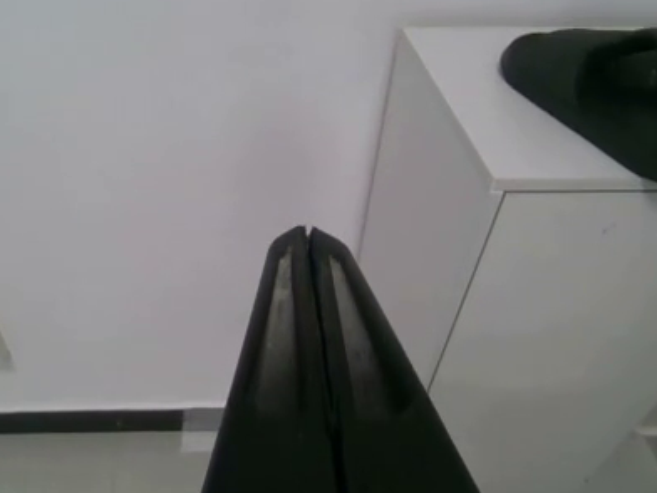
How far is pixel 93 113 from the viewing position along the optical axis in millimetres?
526

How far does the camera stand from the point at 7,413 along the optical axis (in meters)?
0.82

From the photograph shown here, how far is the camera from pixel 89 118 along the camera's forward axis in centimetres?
52.9

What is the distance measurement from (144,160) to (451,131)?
32.9 cm

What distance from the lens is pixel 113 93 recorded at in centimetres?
51.7

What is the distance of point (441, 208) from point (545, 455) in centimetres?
32.0

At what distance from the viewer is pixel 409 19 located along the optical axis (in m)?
0.52

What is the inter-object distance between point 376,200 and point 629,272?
270 mm

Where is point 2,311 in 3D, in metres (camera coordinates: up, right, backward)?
(-0.085, -0.436, -0.682)

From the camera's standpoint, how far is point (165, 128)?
1.801ft

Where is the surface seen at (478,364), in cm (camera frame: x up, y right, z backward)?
(-9.1, 11.3, -43.4)

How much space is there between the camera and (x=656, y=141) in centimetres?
35.3

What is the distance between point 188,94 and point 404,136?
21.2 centimetres

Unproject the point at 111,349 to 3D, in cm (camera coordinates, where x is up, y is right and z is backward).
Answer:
(-14.9, -31.6, -76.0)

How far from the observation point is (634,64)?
38.9 centimetres

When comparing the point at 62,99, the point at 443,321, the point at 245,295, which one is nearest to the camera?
the point at 443,321

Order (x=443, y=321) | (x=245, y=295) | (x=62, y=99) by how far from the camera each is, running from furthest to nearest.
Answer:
(x=245, y=295) → (x=62, y=99) → (x=443, y=321)

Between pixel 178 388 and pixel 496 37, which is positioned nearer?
pixel 496 37

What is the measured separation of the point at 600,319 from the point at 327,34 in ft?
1.09

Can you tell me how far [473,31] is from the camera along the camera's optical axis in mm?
504

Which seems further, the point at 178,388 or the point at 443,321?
the point at 178,388

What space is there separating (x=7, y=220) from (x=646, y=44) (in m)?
0.61

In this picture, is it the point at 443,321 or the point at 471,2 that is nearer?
the point at 443,321
